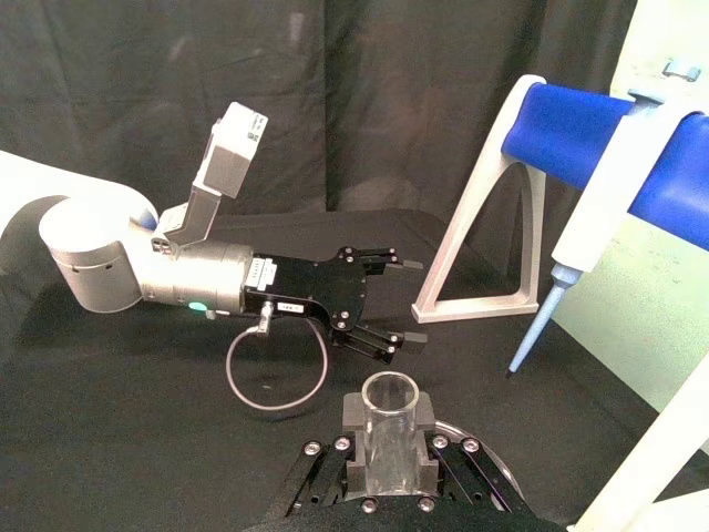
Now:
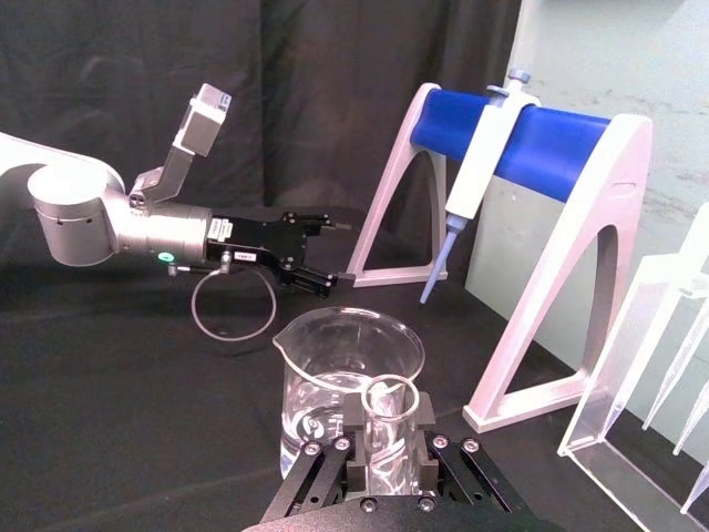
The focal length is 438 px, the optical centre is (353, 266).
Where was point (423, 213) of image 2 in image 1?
[507, 217]
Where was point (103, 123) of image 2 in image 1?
[157, 125]
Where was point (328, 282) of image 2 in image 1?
[391, 345]
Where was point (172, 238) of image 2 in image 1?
[203, 287]
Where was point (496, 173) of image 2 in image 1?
[632, 211]
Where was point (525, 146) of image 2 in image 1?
[683, 175]
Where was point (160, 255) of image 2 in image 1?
[190, 304]
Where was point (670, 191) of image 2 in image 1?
out of view
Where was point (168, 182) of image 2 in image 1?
[194, 224]
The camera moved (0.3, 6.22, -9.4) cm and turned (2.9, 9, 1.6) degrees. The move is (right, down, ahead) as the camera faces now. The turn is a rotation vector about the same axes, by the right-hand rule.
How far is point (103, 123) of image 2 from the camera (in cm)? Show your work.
Same point in image 1: (157, 125)
Lens distortion: small
Without the rotation = (157, 125) rotated by (-2.9, -9, -1.6) degrees = (67, 145)
Parallax in x = 67 − 103 = -36 px
Pixels from centre = 67 − 353 = -286 px
Depth = (focal length × move right − pixels from centre × move ahead) ÷ parallax = (438 × 0.3 − (-286) × (-9.4)) ÷ (-36) = (131.4 − 2688.4) ÷ (-36) = -2557 ÷ (-36) = 71.0 cm
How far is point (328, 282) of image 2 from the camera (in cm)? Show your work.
Same point in image 1: (391, 345)
Lens distortion: small
Without the rotation = (391, 345) rotated by (-2.9, -9, -1.6) degrees = (325, 368)
Parallax in y = 368 − 282 = 86 px
Pixels from centre = 368 − 266 = 102 px
Depth = (focal length × move down − pixels from centre × move ahead) ÷ parallax = (438 × 6.22 − 102 × (-9.4)) ÷ 86 = (2724.36 − (-958.8)) ÷ 86 = 3683.16 ÷ 86 = 42.8 cm
